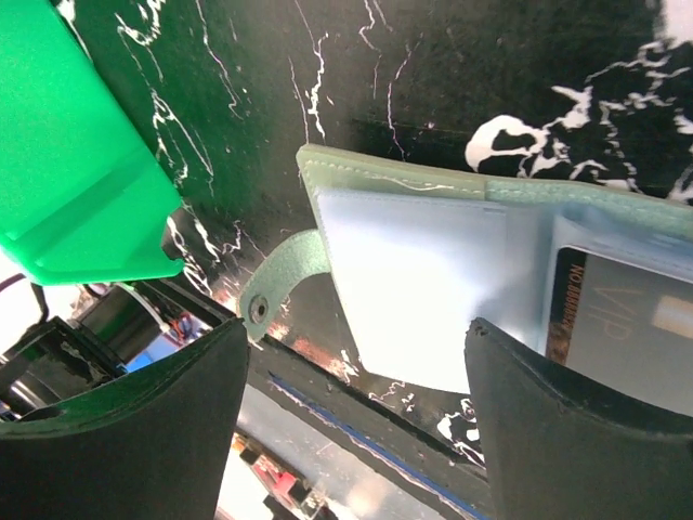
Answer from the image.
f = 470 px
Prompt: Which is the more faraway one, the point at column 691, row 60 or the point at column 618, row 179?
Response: point at column 618, row 179

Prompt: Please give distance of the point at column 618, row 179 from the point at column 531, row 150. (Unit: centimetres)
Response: 2.0

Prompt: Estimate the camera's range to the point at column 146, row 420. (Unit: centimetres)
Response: 7.9

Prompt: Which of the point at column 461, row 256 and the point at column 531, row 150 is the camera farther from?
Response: point at column 461, row 256

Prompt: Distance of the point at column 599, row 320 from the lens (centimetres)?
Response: 11.3

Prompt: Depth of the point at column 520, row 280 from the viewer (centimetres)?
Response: 12.6

